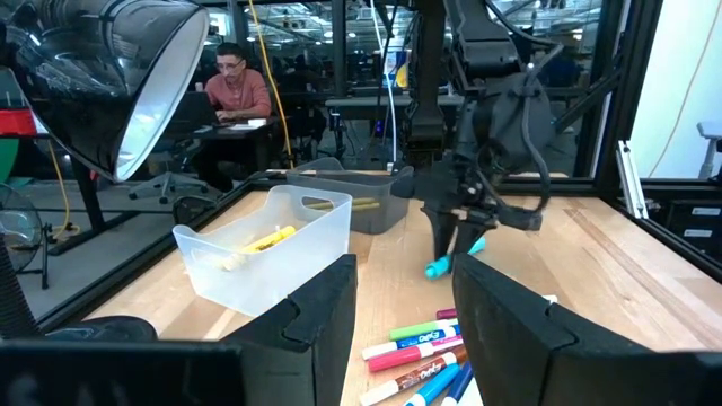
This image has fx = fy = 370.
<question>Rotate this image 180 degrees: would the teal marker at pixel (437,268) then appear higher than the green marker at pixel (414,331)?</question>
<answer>no</answer>
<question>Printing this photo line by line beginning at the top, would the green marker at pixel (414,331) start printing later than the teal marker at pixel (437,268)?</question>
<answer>yes</answer>
